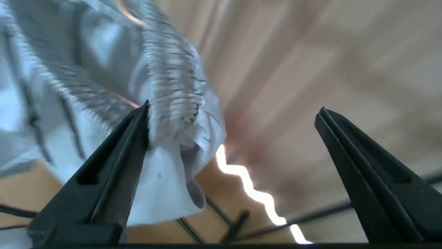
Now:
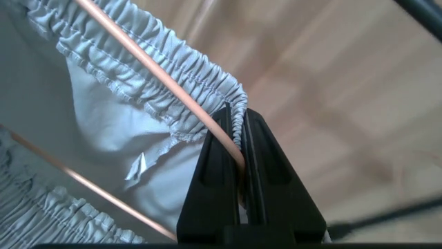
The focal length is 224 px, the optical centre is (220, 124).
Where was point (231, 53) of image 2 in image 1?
[263, 21]
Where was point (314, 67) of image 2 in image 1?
[356, 26]
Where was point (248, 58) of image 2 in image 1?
[281, 25]
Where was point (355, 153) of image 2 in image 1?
[405, 119]
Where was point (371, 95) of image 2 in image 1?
[426, 51]
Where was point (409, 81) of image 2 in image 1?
out of view
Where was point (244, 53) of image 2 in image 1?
[276, 20]
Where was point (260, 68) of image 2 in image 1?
[294, 34]
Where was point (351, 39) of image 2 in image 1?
out of view
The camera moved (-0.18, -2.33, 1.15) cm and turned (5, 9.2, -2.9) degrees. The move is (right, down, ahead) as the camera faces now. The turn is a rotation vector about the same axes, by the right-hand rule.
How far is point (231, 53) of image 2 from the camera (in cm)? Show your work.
Same point in image 1: (263, 21)
Lens distortion: small
Corrected for the turn = (263, 21) rotated by (-5, -9.2, 2.9) degrees = (230, 47)
Shift in y = 47 - 53 = -6 px, too small to triangulate
Depth by eye ≈ 68.2 cm
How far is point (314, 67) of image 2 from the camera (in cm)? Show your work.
Same point in image 1: (356, 26)
Lens distortion: small
Corrected for the turn = (356, 26) rotated by (-5, -9.2, 2.9) degrees = (311, 60)
Shift in y = 60 - 67 = -7 px, too small to triangulate
Depth by eye ≈ 60.1 cm
